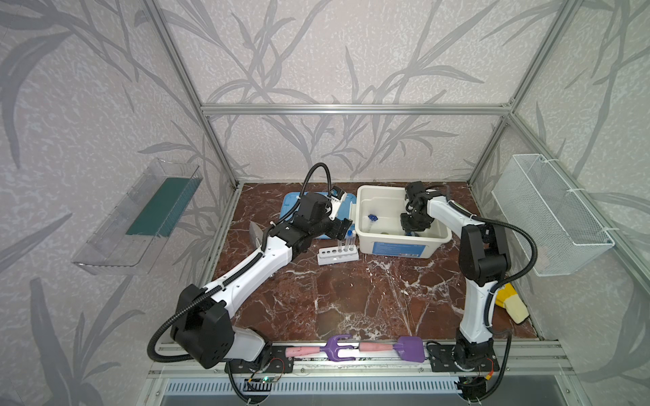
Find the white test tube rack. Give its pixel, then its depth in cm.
(326, 256), 95.4 cm
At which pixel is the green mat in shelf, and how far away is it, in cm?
(167, 205), 66.2 cm
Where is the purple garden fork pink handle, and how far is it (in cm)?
(331, 348), 76.3 cm
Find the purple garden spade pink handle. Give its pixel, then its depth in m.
(410, 348), 0.775 m
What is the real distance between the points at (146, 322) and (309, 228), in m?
0.591
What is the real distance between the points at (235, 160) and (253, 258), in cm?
82.3
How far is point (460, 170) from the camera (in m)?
1.248
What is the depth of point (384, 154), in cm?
118.1
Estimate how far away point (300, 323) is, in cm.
82.8
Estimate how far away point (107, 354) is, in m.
0.614
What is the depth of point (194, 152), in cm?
97.0
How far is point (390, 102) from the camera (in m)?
0.979
